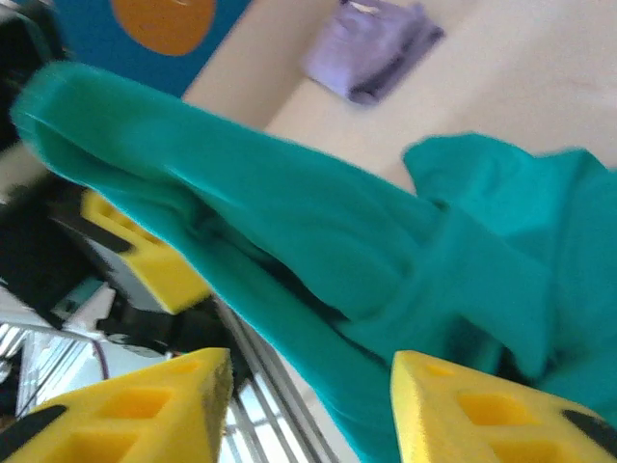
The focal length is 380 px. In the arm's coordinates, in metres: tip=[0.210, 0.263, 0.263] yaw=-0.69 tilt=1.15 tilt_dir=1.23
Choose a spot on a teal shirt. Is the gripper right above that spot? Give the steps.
Teal shirt: at (352, 270)
Going straight down, the gripper lands at: (529, 433)
Error right in the image ≈ 0.003 m
Error up in the image ≈ 0.032 m
Image right, in the arm's axes = (cos(yaw), sin(yaw)) = (cos(-0.69), sin(-0.69)) = (0.771, -0.637)
Image up, in the arm's axes = (-sin(yaw), cos(yaw)) = (0.637, 0.771)
Move = error right · image right + error up · image up = 0.003 · (0.771, -0.637) + 0.032 · (0.637, 0.771) = (0.023, 0.023) m
Target = tip + move = (0.210, 0.263) + (0.023, 0.023) = (0.233, 0.286) m
Distance to move = √(0.023² + 0.023²) = 0.033 m
Lined up (within 0.02 m)? 0.033 ≥ 0.02, so no
